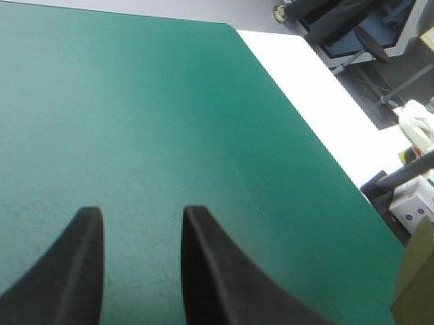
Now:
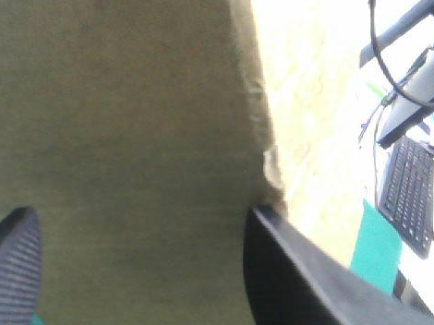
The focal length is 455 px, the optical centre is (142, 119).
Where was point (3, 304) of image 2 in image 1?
on the gripper
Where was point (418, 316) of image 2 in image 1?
on the gripper
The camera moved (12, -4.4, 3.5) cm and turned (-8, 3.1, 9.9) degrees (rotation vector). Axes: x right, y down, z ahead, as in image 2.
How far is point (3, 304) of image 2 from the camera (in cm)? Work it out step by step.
Same point in image 1: it moves with the camera, so can't triangulate
Depth ≈ 9.0 cm
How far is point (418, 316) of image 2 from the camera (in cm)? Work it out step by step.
Same point in image 1: it moves with the camera, so can't triangulate
Depth ≈ 7.1 cm
